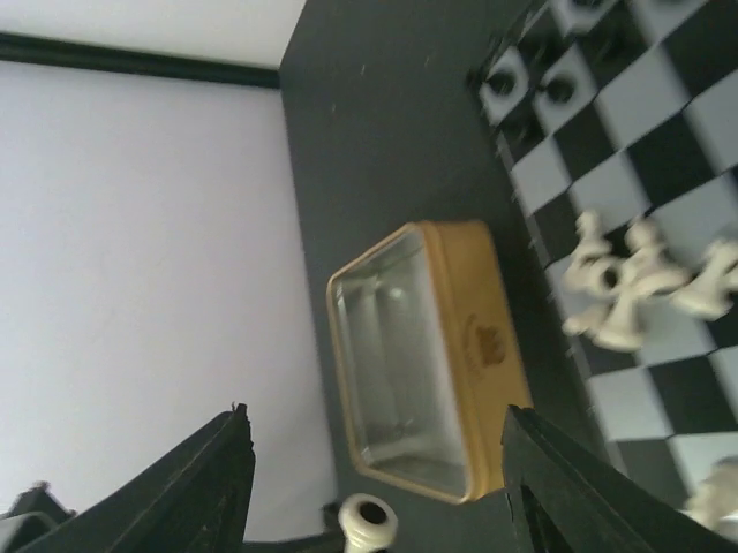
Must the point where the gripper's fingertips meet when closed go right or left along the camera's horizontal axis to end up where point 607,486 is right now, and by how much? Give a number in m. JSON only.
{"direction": "right", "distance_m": 0.030}

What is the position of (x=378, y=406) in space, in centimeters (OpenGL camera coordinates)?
(1.4, -12.6, -44.5)

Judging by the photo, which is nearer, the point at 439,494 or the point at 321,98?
the point at 439,494

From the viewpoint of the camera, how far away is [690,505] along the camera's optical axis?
7.55 inches

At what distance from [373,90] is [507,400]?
32.7 cm

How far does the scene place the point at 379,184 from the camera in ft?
1.500

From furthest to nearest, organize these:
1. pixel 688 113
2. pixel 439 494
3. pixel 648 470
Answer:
pixel 439 494 > pixel 648 470 > pixel 688 113

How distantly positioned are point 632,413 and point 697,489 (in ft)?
0.122

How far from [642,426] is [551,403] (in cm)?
7.0

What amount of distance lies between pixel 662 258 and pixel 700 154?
0.142 feet

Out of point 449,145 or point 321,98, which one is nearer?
point 449,145

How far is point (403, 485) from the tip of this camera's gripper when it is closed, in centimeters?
27.4

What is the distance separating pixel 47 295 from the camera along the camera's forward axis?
61.7 cm

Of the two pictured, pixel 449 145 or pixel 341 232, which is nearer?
pixel 449 145

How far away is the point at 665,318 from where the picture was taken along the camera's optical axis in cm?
19.6

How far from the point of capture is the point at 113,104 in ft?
2.318

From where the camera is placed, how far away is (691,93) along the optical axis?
0.179 m

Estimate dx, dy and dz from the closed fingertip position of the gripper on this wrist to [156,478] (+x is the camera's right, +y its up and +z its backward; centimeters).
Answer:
(-3.2, 0.5, 3.2)

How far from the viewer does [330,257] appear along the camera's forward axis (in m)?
0.597

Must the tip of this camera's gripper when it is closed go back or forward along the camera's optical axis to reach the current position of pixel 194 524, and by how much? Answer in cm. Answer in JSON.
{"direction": "back", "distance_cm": 2.8}

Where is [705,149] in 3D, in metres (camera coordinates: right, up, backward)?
(0.135, 0.051, -0.177)

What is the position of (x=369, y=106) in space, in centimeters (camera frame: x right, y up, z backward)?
(0.5, 17.7, -46.5)

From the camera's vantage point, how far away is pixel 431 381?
15.63 inches

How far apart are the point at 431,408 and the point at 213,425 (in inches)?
13.48

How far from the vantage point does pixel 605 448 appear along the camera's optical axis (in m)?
0.228

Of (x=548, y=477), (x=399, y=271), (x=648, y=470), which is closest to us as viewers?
(x=548, y=477)
